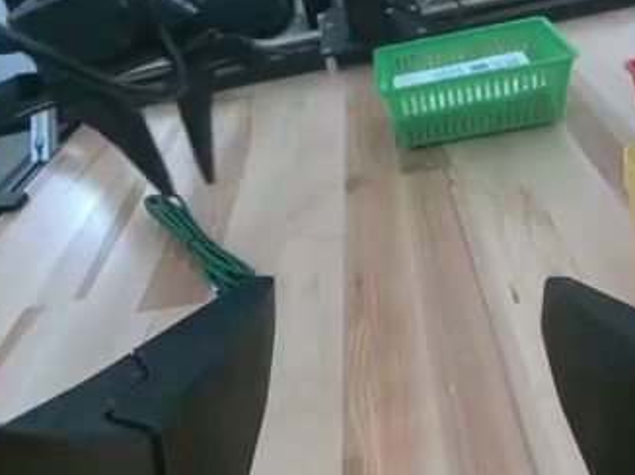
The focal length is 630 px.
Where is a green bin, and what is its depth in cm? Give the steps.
Pixel: (472, 82)
Edge pixels: (385, 100), (571, 64)
Size in pixels = sqrt((571 - 385)**2 + (100 - 64)**2) = 189 px
Real size ~ 14.0 cm
Distance from the camera = focal length * real size / size in pixels = 630 * 14.0 / 189 = 46.7 cm
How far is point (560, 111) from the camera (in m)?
0.49
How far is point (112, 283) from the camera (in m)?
0.43
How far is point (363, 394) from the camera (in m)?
0.30
